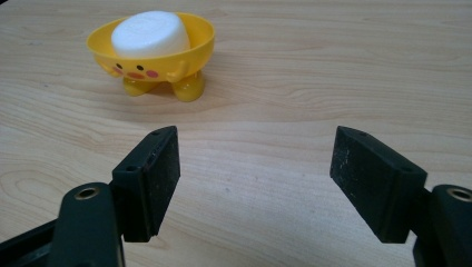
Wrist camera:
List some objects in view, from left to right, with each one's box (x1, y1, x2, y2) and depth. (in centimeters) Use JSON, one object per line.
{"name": "yellow soap dish", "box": [87, 12, 215, 101], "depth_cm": 20.0}
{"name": "white soap bar", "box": [111, 11, 189, 58], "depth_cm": 20.0}

